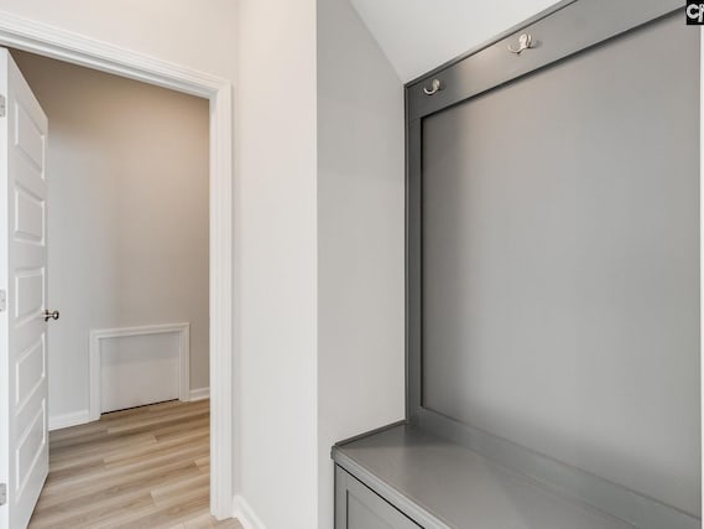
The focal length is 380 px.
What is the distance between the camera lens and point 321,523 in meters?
1.33

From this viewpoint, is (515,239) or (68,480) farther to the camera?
(68,480)

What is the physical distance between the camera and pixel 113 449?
2.51 metres

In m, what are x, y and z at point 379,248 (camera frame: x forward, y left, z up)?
(1.48, -0.10, 0.06)

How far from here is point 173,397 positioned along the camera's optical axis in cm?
344

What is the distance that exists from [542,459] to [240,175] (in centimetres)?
168

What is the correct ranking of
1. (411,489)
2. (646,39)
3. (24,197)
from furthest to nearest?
(24,197), (411,489), (646,39)

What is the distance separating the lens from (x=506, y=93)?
1.22 metres

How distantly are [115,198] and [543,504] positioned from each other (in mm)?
3473

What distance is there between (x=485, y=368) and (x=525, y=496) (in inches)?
14.6

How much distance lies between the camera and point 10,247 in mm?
1530

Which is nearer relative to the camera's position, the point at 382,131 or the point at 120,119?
the point at 382,131

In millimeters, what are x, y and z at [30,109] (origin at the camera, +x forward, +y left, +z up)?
(1806, 1592, 765)

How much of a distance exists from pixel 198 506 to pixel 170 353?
177cm

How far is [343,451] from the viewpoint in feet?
4.29

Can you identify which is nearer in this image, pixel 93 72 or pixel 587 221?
pixel 587 221

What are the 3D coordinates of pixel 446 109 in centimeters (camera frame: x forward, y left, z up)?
(140, -34, 57)

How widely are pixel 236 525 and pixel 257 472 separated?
1.16 ft

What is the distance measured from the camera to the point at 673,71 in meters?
0.89

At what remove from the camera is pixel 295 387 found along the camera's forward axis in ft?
4.71

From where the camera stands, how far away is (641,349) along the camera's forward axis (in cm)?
95

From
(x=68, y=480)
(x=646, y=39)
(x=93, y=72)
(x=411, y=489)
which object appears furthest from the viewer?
(x=93, y=72)

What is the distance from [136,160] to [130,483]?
97.7 inches
